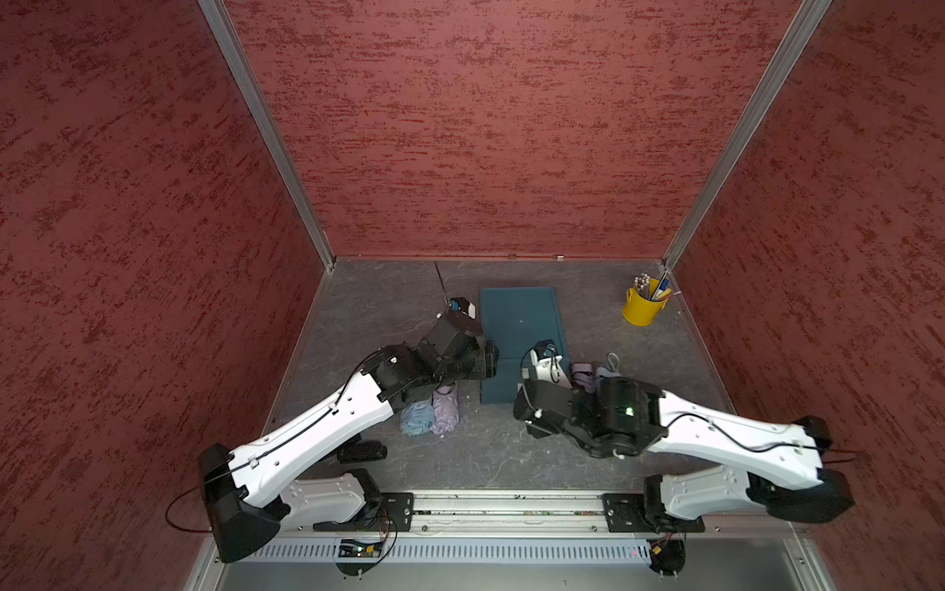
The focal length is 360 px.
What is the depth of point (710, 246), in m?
1.069
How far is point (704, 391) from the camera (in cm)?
94.6
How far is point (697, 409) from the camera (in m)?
0.427
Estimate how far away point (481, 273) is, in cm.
120.1
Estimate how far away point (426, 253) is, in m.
1.261
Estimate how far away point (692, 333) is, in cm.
109.5
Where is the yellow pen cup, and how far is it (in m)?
(639, 311), 1.032 m
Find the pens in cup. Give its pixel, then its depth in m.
(655, 289), 1.028 m
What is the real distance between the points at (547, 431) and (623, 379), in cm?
12.0
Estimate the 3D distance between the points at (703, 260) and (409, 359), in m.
1.003
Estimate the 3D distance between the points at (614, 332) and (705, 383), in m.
0.264
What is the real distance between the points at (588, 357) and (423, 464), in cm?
51.7
